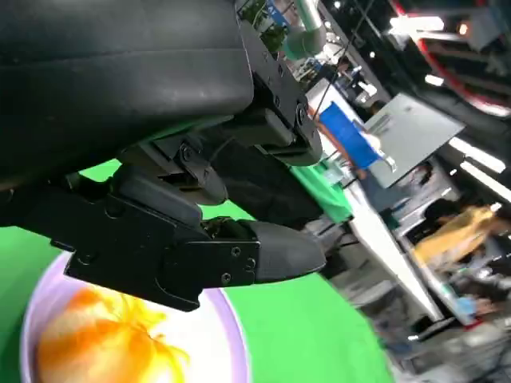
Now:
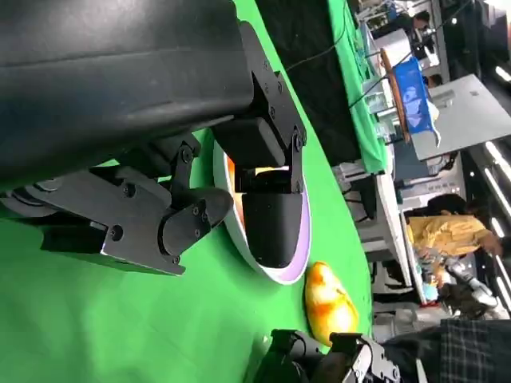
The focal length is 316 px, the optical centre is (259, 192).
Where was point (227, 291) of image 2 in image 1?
out of view
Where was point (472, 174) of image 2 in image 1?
[452, 172]
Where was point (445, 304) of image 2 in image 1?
[490, 318]
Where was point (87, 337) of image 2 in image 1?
out of view
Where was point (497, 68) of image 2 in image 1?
[427, 77]
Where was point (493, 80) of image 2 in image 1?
[428, 89]
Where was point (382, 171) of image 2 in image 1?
[351, 216]
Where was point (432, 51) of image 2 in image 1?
[366, 83]
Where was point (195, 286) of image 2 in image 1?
out of view
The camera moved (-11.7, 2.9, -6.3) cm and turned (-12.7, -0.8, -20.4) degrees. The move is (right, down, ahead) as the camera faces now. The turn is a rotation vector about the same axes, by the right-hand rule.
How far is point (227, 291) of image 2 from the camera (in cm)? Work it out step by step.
Same point in image 1: out of view, so can't triangulate
Estimated depth ≈ 25.4 cm
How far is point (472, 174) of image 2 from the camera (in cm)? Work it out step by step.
Same point in image 1: (452, 172)
Lens distortion: small
With the camera's turn undone = (452, 172) rotated by (12.7, 0.8, 20.4) degrees = (468, 173)
Disparity in x = 468 − 472 = -4 px, too small to triangulate
Estimated depth ≈ 461.7 cm
